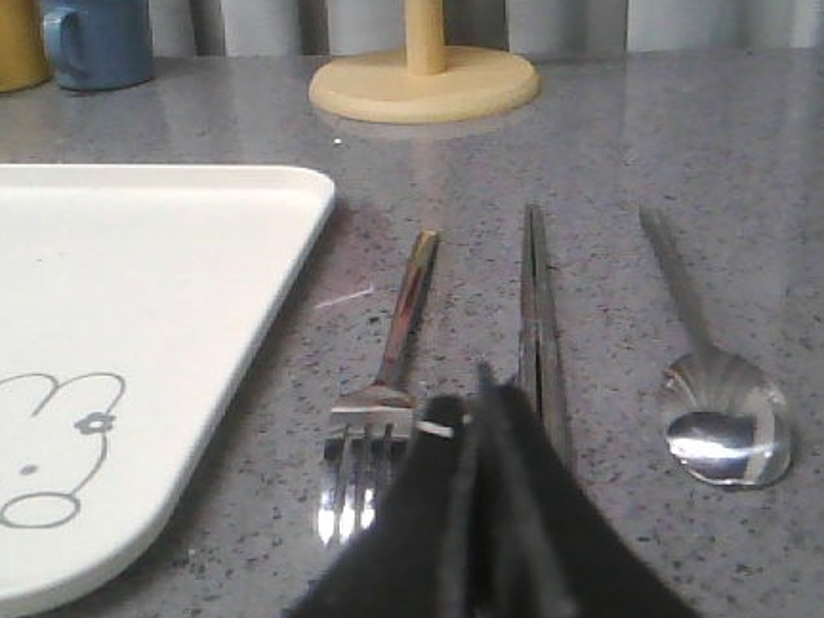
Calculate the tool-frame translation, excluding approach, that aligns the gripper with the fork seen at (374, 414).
3.0 cm left / 8.4 cm down.

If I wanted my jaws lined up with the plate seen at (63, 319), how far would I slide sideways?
14.9 cm left.

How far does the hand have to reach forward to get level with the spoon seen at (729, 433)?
Approx. 13.2 cm.

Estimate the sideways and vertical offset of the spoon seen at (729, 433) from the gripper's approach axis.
7.2 cm right / 8.4 cm down.

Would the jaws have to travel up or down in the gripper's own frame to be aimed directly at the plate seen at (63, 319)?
Down.

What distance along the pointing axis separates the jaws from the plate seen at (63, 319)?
Approx. 20.6 cm.

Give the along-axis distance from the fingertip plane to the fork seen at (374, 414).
Approx. 14.0 cm.

